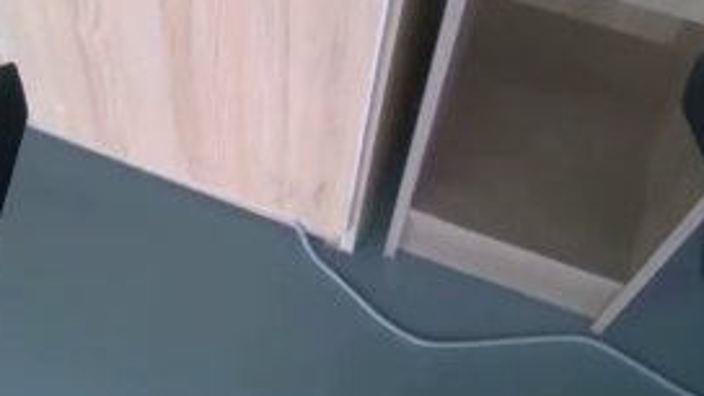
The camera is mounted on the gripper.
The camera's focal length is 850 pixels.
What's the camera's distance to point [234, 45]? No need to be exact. 79 cm.
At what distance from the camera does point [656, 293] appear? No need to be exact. 113 cm.
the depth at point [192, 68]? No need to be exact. 84 cm.
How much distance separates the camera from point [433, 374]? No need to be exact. 104 cm.
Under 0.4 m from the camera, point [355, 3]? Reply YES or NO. NO.
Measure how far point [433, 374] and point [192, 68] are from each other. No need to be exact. 47 cm.
